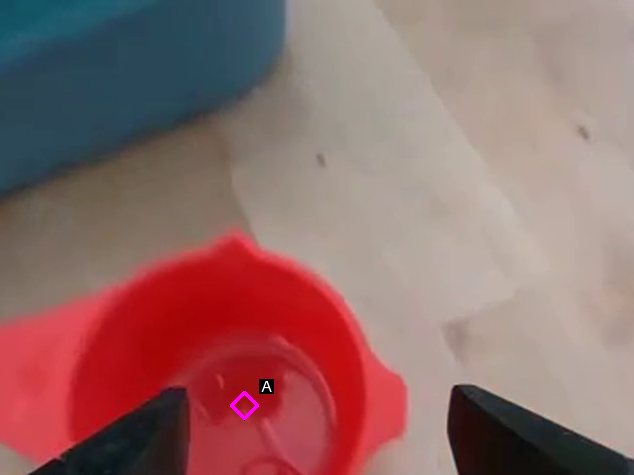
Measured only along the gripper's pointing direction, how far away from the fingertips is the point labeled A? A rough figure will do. 8 centimetres
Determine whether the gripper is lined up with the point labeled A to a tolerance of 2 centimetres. No
